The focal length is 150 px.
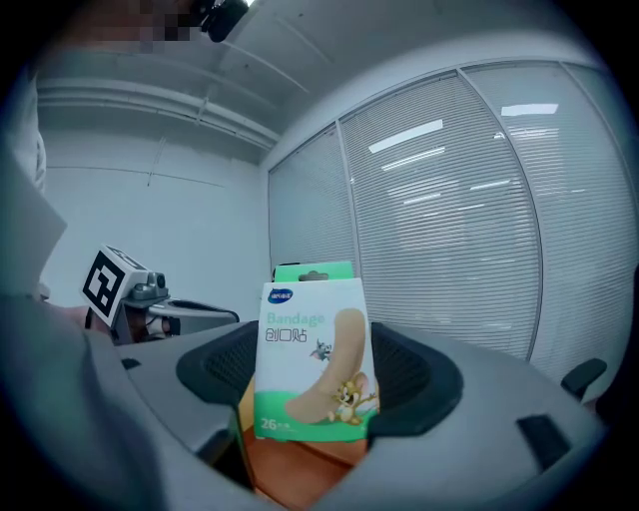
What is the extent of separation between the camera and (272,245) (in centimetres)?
177.7

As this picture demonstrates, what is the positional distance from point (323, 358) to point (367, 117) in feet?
4.888

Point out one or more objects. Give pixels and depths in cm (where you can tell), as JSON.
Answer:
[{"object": "package", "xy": [314, 364], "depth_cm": 7.2}, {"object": "brown container", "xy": [299, 469]}]

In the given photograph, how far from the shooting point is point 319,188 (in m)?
1.290

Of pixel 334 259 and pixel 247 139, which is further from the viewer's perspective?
pixel 247 139

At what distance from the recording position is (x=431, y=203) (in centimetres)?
72.0

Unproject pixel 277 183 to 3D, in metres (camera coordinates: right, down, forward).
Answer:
(-0.517, -0.859, 1.730)

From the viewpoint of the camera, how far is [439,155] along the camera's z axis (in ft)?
2.154

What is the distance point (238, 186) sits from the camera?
176.5 centimetres

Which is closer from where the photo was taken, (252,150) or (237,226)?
(237,226)

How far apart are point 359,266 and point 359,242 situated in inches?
6.84

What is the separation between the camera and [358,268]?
1.020 m

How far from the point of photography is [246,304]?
5.647ft

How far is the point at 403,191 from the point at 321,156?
0.840 metres

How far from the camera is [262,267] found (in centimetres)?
188.8

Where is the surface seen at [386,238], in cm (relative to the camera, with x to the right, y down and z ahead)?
(42.9, -9.3, 90.5)

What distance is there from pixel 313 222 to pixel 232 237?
3.472 ft

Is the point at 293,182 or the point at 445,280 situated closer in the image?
the point at 445,280
